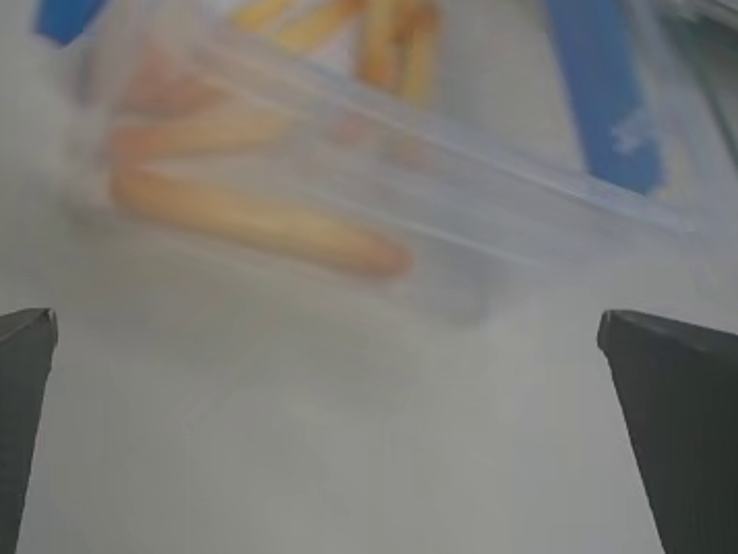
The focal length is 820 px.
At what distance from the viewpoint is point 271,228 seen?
6.88 inches

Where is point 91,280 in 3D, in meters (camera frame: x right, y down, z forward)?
(-0.051, 0.001, 0.147)

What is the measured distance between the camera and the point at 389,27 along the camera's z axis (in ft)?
0.740

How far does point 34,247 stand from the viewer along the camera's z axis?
14.3 cm

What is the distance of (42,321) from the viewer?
0.305 feet

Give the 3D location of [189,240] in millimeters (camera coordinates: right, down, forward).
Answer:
(-36, -7, 162)

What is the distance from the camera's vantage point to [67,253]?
0.481 feet

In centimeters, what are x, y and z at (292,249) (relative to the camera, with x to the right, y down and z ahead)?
(-1.7, -0.6, 17.5)

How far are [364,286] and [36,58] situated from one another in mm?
84

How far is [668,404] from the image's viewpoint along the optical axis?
90mm

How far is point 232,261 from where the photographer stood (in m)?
0.166

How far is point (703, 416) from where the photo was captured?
0.275ft

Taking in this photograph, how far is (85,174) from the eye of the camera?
0.156m
